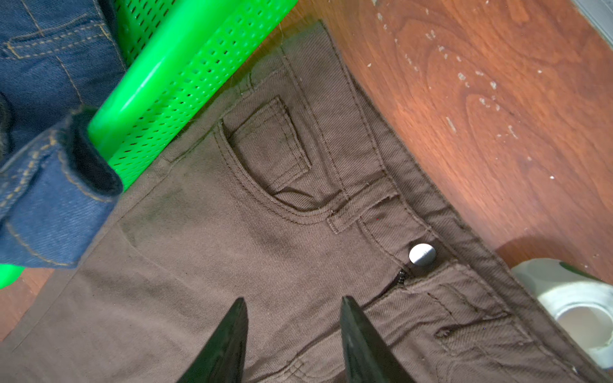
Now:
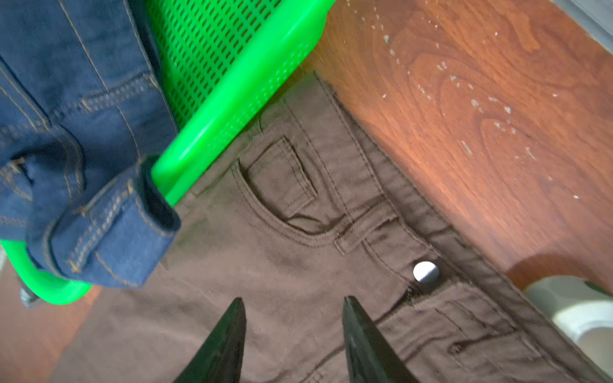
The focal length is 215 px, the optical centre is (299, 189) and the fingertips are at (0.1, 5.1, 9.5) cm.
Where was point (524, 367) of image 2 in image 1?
[513, 352]
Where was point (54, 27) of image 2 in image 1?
out of view
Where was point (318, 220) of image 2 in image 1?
[310, 195]
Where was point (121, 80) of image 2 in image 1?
[60, 24]
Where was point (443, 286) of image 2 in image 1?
[441, 268]
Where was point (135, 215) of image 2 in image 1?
[57, 174]
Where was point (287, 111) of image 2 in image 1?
[285, 64]
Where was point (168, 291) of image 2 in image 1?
[134, 272]
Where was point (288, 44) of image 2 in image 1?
out of view
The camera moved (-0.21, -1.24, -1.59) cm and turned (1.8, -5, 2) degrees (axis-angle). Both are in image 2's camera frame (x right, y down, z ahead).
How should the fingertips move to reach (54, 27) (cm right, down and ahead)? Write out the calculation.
Same point in image 1: out of view, so can't triangulate
Estimated depth ≈ 15.2 cm
Right of the camera ≈ -17.4 cm
Down from the camera ≈ -10.8 cm
From the fingertips = (right, down, depth) - fingertips = (-17.4, -10.8, 15.2) - (0.1, 5.1, 9.5) = (-17.5, -15.9, 5.7) cm
Between the fingers? no
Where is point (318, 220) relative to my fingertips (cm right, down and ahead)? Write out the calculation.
Same point in image 1: (310, 195)
Lens distortion: small, but non-square pixels can throw off triangulation
Estimated depth ≈ 19.3 cm
Right of the camera ≈ 1.7 cm
Down from the camera ≈ 2.5 cm
From the fingertips = (right, down, depth) - fingertips = (1.7, 2.5, 19.3) - (0.1, 5.1, 9.5) = (1.6, -2.6, 9.8) cm
Between the fingers? no
